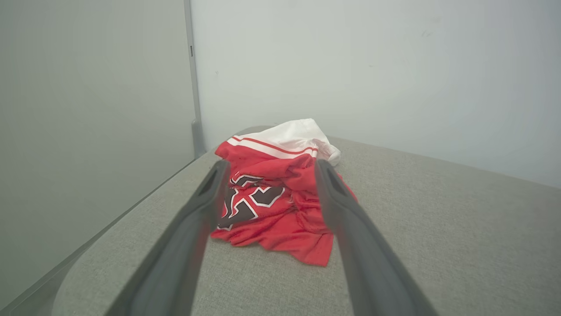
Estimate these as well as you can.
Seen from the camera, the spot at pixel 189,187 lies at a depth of 334 mm.
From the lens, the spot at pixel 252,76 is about 729 mm away.
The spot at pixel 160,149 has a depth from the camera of 747 mm.
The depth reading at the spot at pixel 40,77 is 405 mm.
